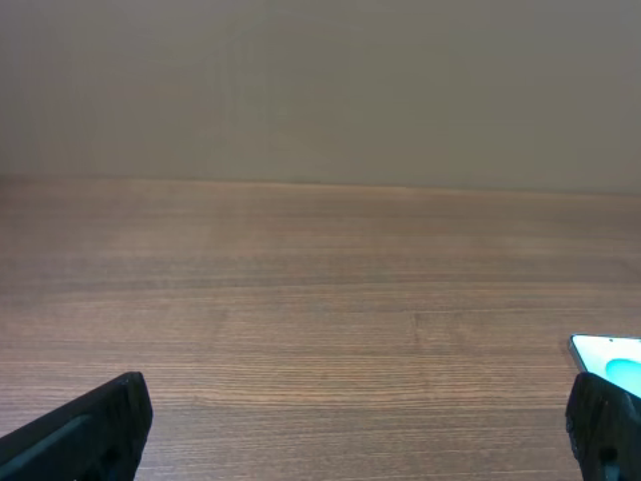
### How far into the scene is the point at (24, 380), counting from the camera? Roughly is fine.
About 327 mm.

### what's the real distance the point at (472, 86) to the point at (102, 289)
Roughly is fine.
The distance is about 495 mm.

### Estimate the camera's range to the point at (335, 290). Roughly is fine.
The point at (335, 290) sits about 416 mm away.

